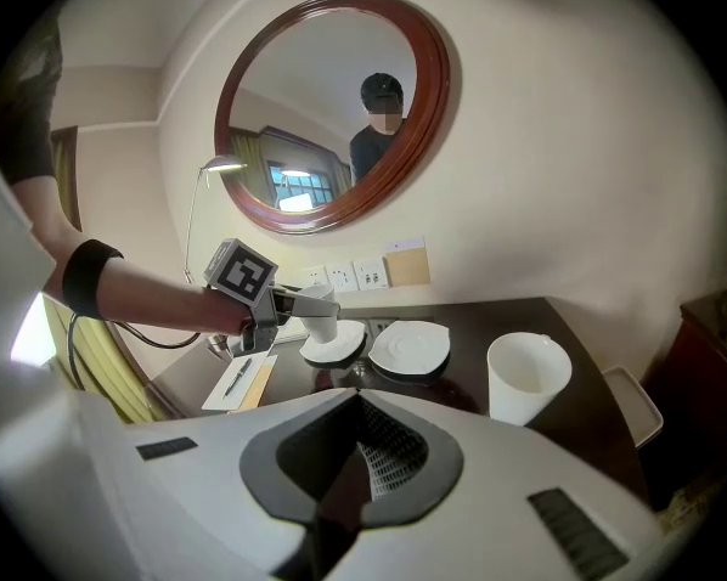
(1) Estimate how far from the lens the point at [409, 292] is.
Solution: 483 millimeters or so.
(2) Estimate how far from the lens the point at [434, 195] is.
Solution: 367 millimeters or so.
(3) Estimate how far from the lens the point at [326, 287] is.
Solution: 345 millimeters or so.
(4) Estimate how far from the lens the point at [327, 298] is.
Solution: 315 millimeters or so.
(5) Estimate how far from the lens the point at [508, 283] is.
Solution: 376 millimeters or so.
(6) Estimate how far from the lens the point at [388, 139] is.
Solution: 336 millimeters or so.
